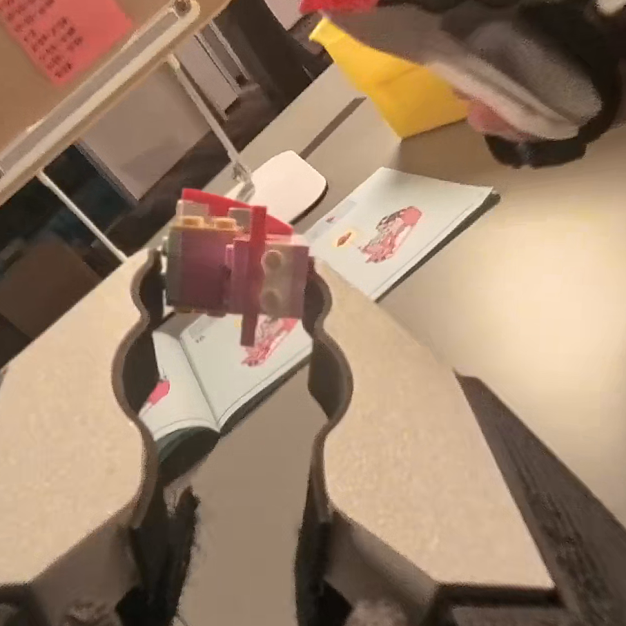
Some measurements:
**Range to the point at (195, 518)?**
0.261 m

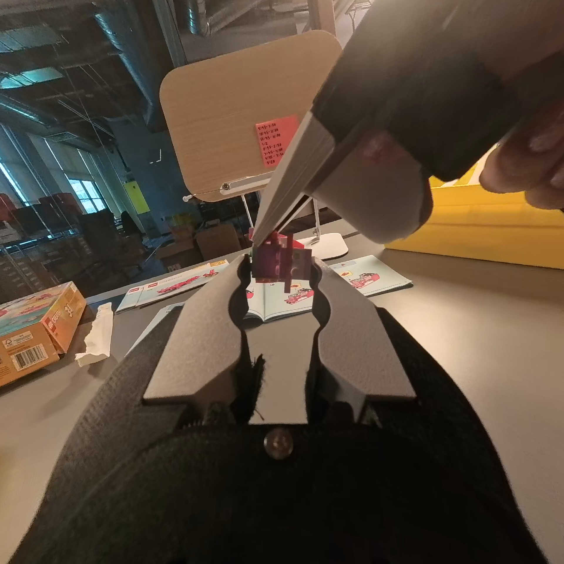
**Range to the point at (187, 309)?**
0.092 m

